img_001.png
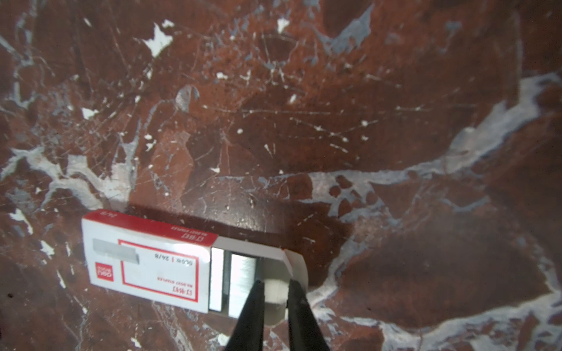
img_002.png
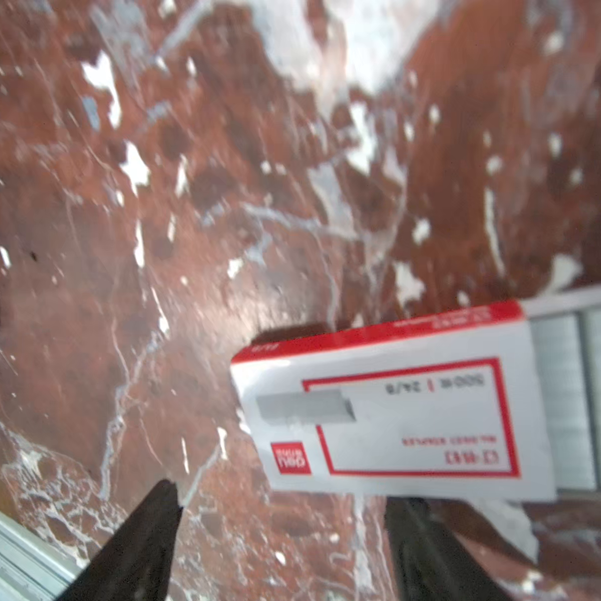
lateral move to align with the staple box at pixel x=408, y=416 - 3.0 centimeters to the right
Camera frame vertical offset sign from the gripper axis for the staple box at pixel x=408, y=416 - Up
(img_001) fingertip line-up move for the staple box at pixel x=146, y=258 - 6.3 centimeters to the left, 0.8 centimeters up
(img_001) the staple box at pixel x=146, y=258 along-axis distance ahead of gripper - 1.1 centimeters
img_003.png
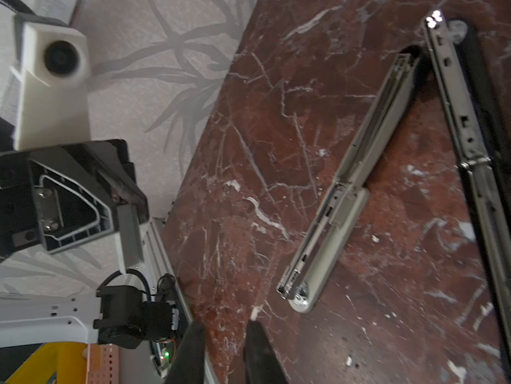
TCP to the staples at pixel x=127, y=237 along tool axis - 6.3 centimeters
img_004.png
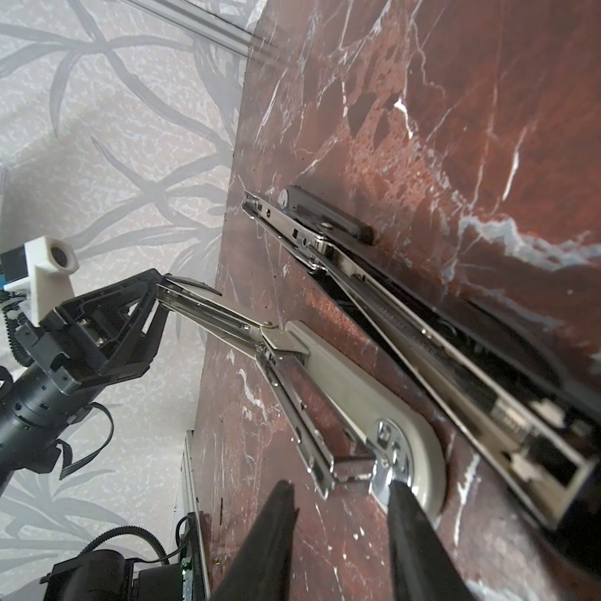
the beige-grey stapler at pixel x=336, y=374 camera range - 16.8 centimeters
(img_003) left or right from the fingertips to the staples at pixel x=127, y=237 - Left
